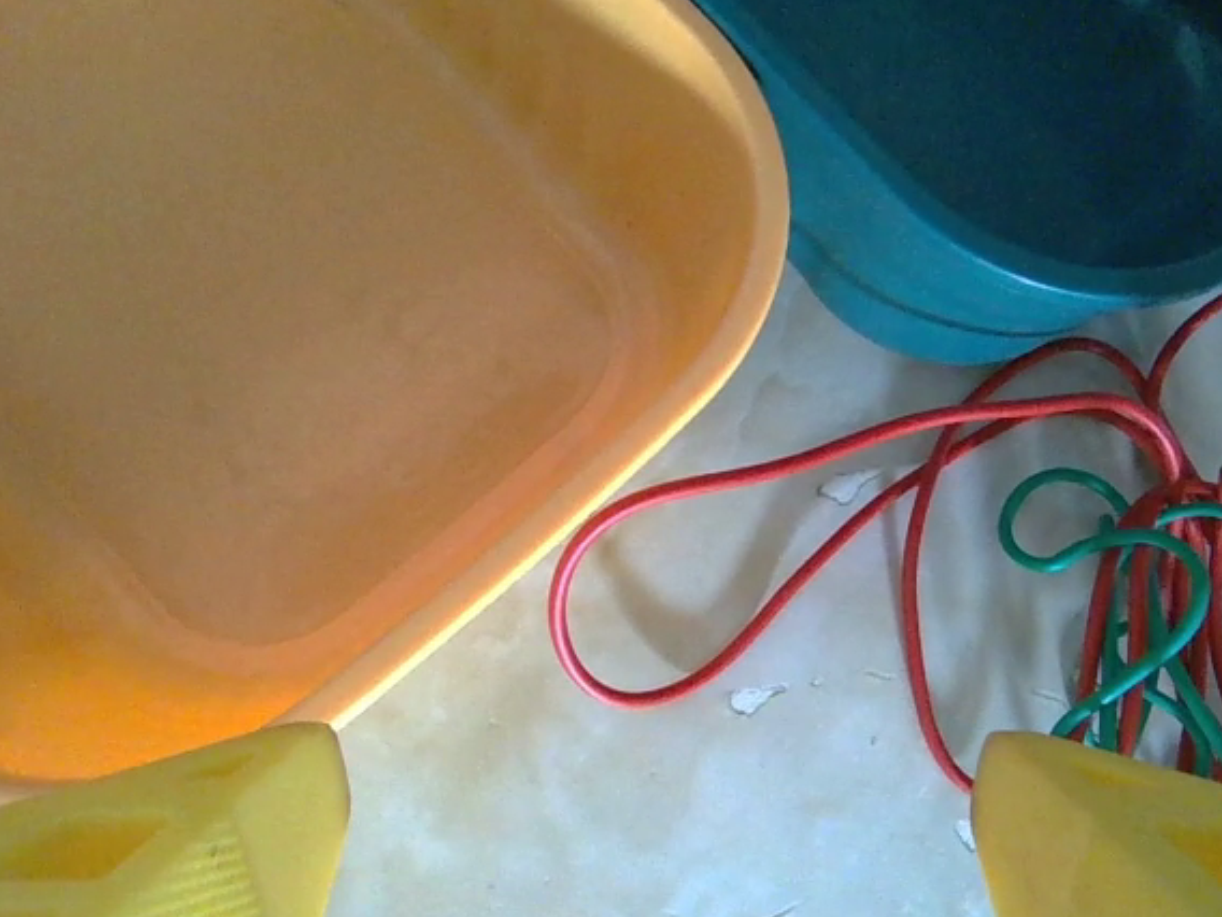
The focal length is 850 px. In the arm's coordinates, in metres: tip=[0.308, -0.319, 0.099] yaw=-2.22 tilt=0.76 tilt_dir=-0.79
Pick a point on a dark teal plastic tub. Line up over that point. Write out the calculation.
Dark teal plastic tub: pixel (1042, 134)
Where the gripper would land: (603, 748)
Offset right in the image ≈ 0.109 m
Offset up in the image ≈ 0.151 m
Image right, in the arm's axes = (cos(yaw), sin(yaw)) = (cos(-2.22), sin(-2.22)) = (-0.605, -0.797)
Image up, in the arm's axes = (-sin(yaw), cos(yaw)) = (0.797, -0.605)
Move = offset right × image right + offset up × image up = 0.109 × (-0.605, -0.797) + 0.151 × (0.797, -0.605) = (0.054, -0.178) m
New position = tip + move = (0.308, -0.319) + (0.054, -0.178) = (0.362, -0.497) m
Length of the move = √(0.054² + (-0.178)²) = 0.186 m
Lined up to begin with (within 0.02 m)? 0.186 ≥ 0.02, so no
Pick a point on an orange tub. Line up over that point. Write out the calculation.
Orange tub: pixel (377, 240)
Where the gripper would land: (603, 748)
Offset right in the image ≈ -0.054 m
Offset up in the image ≈ 0.109 m
Image right, in the arm's axes = (cos(yaw), sin(yaw)) = (cos(-2.22), sin(-2.22)) = (-0.605, -0.797)
Image up, in the arm's axes = (-sin(yaw), cos(yaw)) = (0.797, -0.605)
Move = offset right × image right + offset up × image up = -0.054 × (-0.605, -0.797) + 0.109 × (0.797, -0.605) = (0.120, -0.023) m
New position = tip + move = (0.308, -0.319) + (0.120, -0.023) = (0.428, -0.342) m
Length of the move = √(0.120² + (-0.023)²) = 0.122 m
Lined up to begin with (within 0.02 m)? 0.122 ≥ 0.02, so no
